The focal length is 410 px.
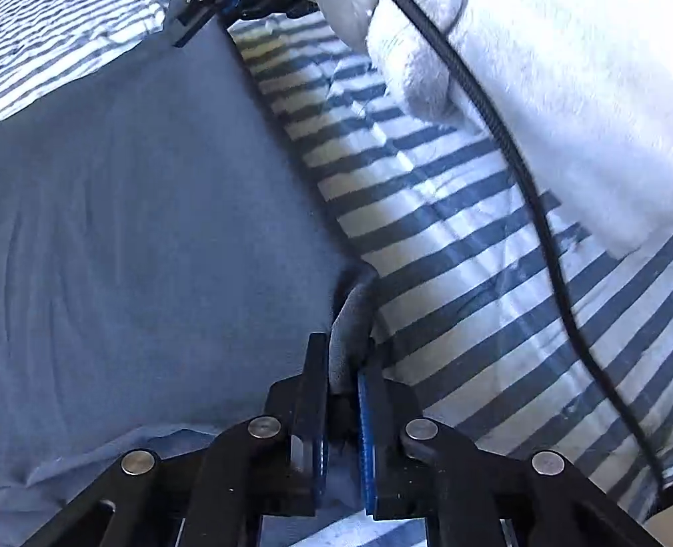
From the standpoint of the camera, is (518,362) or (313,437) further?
(518,362)

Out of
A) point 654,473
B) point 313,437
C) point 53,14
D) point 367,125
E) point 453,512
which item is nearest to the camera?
point 453,512

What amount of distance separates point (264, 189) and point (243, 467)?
14.3cm

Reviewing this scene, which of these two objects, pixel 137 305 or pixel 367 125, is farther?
pixel 367 125

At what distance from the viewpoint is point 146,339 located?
0.526ft

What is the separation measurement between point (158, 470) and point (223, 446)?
0.044 ft

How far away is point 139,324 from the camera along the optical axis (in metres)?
0.16

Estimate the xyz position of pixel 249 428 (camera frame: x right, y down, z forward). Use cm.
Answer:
(-1.7, 3.1, 7.6)

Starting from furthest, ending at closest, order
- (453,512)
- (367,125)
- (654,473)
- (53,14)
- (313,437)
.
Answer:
(53,14) > (367,125) > (654,473) > (313,437) > (453,512)

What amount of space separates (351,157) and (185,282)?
0.12 meters

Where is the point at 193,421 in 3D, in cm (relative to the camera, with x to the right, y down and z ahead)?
(-5.4, 5.8, 14.4)

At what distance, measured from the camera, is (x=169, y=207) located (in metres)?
0.18

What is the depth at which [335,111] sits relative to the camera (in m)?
0.24

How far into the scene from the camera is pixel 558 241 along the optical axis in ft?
0.66

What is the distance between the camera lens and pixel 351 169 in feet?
0.72

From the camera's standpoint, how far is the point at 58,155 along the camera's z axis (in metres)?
0.20

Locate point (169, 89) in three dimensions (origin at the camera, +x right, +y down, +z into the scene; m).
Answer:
(-0.105, -0.112, 0.221)

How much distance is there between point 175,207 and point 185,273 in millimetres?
36

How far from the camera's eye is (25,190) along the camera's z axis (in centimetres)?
19.1

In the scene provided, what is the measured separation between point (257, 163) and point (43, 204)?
0.426 feet

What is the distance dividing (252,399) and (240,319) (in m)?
0.03

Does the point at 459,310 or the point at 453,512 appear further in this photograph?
the point at 459,310

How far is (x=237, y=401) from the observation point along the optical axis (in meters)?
0.15
